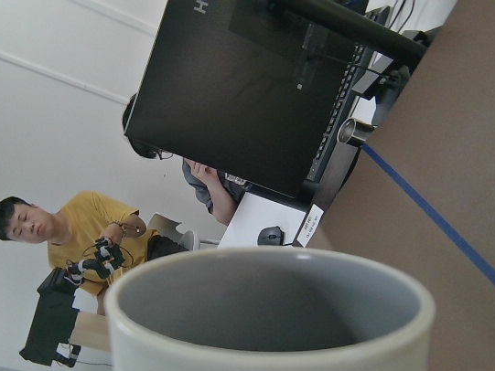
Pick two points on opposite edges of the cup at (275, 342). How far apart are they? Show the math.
Real span ≈ 7.6 cm
Edges: (111, 342), (428, 342)
Apparent span = 428 − 111 = 317 px
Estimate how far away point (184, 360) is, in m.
0.08
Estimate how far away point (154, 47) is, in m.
0.63
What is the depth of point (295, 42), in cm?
69.4
